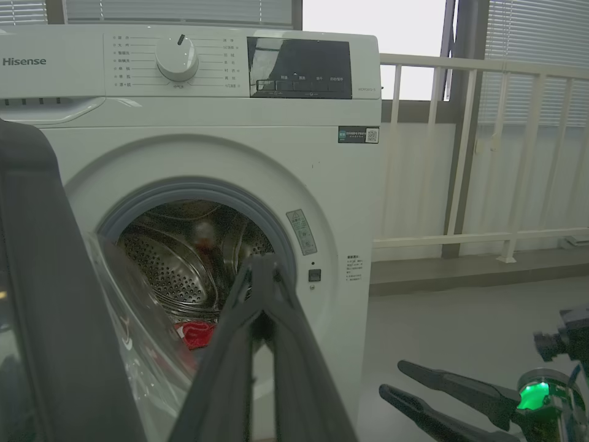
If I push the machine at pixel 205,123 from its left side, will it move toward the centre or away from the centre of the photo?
Toward the centre

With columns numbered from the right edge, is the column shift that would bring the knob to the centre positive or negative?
Negative

